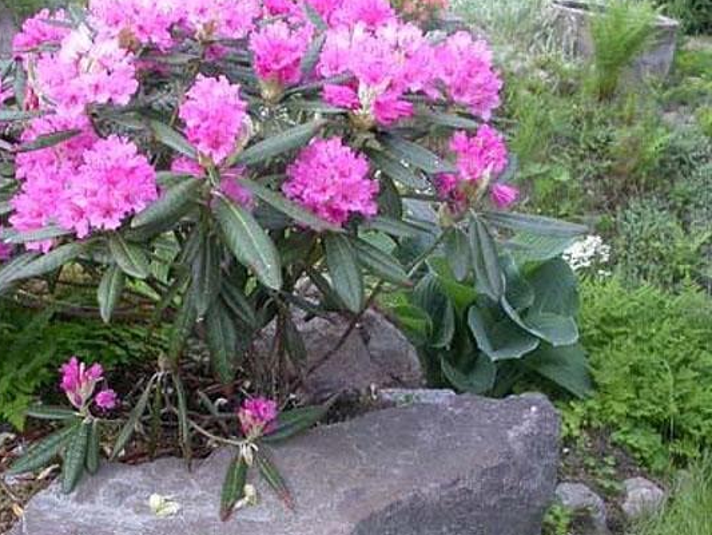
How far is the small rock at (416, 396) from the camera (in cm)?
332.7
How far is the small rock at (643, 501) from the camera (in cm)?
338.7
